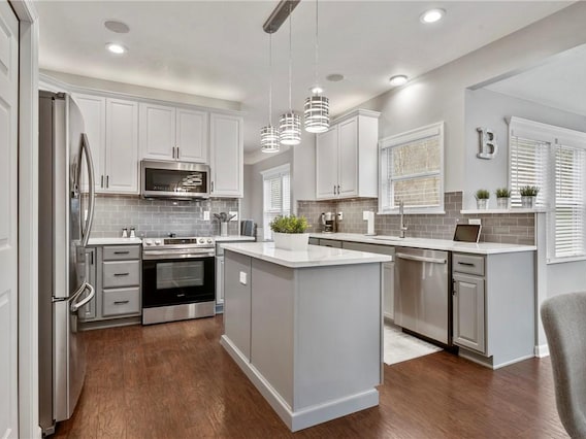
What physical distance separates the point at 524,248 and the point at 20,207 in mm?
3436

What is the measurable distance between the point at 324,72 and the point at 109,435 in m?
3.90

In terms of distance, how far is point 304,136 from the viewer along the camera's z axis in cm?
555

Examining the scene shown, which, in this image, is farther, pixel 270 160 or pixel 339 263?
pixel 270 160

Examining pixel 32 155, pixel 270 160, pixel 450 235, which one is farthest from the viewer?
pixel 270 160

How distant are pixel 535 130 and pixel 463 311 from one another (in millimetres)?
2928

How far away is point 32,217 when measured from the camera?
5.59 ft

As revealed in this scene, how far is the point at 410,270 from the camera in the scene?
3.40 m

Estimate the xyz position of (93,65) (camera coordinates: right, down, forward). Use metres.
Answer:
(-2.24, -1.73, 3.95)

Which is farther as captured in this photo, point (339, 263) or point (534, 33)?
point (534, 33)

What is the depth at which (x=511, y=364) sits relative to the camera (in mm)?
2827

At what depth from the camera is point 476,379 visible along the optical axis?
256 centimetres

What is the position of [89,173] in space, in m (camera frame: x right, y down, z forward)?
(-1.29, -0.29, 2.22)

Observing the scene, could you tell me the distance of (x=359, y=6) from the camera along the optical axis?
2.84 m

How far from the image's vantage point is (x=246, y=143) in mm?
8101

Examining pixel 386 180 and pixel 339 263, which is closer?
pixel 339 263

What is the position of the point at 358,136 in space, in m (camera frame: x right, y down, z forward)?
(0.88, -1.12, 4.72)

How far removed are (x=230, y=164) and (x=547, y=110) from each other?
428 centimetres

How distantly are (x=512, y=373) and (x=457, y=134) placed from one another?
234cm

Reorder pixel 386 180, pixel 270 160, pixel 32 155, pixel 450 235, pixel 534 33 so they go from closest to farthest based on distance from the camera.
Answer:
pixel 32 155 < pixel 534 33 < pixel 450 235 < pixel 386 180 < pixel 270 160

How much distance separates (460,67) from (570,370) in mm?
3432

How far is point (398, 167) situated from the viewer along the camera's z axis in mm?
4604

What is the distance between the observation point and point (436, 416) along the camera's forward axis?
6.81ft
